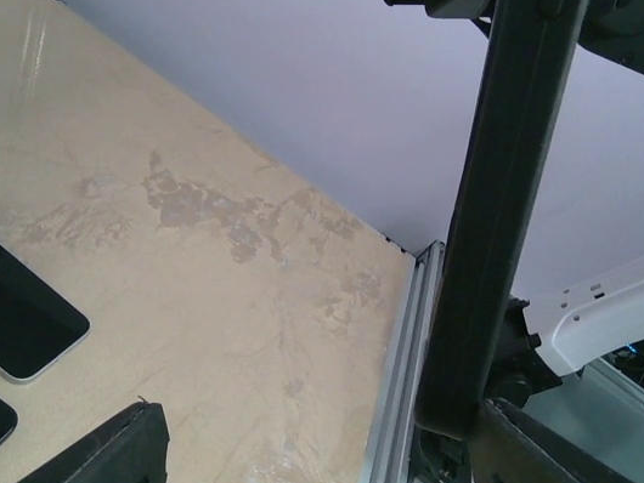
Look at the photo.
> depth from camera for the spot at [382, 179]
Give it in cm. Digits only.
74.1
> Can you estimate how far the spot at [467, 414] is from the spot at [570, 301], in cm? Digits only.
38.6
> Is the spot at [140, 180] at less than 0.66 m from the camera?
Yes
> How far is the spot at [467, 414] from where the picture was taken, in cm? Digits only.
9.1
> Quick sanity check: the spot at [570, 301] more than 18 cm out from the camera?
Yes
